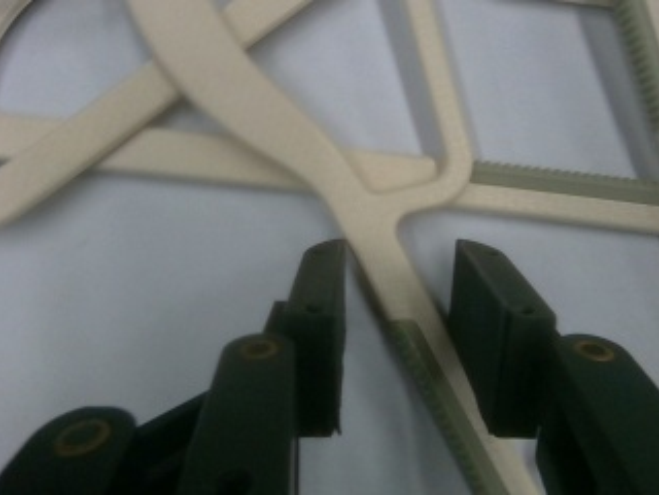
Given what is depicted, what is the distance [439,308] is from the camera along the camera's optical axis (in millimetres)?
107

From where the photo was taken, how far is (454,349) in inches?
3.62

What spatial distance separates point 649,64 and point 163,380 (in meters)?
0.147

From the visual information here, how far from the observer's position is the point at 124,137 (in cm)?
11.3

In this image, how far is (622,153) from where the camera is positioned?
0.109 meters

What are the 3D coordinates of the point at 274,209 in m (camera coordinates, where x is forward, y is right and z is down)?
(0.114, -0.013, -0.010)

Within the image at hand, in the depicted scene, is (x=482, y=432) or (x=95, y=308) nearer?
(x=482, y=432)

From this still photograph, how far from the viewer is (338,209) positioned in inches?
4.36

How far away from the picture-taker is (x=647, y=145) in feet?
0.358

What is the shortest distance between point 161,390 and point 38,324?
3.6cm

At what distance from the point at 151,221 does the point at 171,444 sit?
6.6cm

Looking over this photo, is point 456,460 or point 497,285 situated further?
point 456,460

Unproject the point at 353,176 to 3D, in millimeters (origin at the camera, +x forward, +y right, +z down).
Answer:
(111, 6, -18)

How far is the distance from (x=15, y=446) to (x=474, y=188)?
0.130m

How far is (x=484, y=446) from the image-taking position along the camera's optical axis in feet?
0.303

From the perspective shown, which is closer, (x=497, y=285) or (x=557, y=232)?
(x=497, y=285)

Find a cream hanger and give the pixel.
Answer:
(375, 221)

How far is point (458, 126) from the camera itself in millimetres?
113
